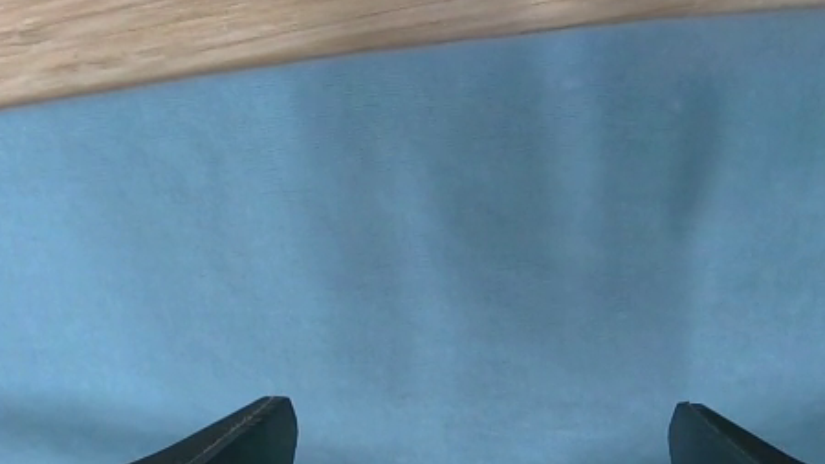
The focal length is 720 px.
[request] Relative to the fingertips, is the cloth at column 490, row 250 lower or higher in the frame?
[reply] higher
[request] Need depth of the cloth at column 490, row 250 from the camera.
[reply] 0.187 m
